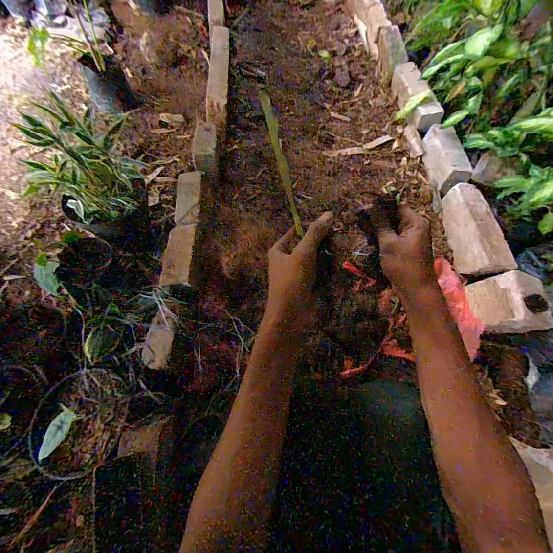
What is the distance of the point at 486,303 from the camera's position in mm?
752

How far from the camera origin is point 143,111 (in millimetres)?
1175

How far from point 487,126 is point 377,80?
0.62 m

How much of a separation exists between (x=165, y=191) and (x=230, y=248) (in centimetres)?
43.7

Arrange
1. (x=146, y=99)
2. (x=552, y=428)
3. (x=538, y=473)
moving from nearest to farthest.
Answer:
(x=538, y=473)
(x=552, y=428)
(x=146, y=99)

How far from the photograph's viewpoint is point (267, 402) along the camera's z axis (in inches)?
13.61

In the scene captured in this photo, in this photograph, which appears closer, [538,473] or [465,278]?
[538,473]

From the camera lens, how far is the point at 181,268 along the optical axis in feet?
2.26

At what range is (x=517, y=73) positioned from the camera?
840 millimetres

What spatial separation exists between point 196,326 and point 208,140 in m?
0.62

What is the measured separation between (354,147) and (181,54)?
1.02 m

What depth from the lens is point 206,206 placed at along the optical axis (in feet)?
2.58

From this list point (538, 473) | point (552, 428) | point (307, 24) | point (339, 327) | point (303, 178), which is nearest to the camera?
point (339, 327)

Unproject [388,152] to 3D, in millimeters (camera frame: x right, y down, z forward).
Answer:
(444, -496, 1098)

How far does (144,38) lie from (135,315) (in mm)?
1417

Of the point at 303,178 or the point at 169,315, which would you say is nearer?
the point at 169,315

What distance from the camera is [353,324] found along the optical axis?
1.226ft

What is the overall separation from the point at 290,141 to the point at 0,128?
1.19 meters

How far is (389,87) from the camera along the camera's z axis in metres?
1.26

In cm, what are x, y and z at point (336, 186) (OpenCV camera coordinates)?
(22.8, -34.9, 105.7)

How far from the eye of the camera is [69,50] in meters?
1.29

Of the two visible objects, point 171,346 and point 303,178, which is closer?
point 171,346

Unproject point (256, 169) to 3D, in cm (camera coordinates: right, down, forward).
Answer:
(-7.4, -39.7, 101.0)
